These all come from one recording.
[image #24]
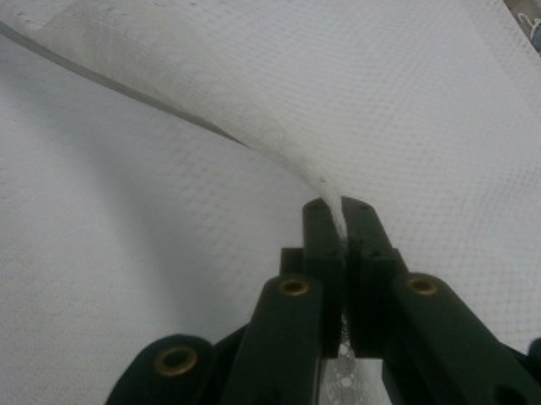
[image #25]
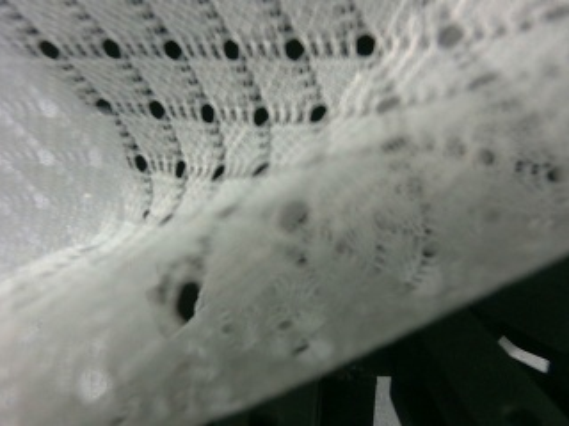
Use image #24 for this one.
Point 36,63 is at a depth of 18.5 centimetres.
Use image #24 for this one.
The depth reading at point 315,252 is 8.1 centimetres.
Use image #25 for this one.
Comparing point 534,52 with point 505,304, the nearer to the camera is point 505,304.
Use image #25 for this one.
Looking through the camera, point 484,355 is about 6.4 centimetres away.
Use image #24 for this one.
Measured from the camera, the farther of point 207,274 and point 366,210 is point 207,274.
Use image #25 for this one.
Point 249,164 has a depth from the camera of 12.9 centimetres.
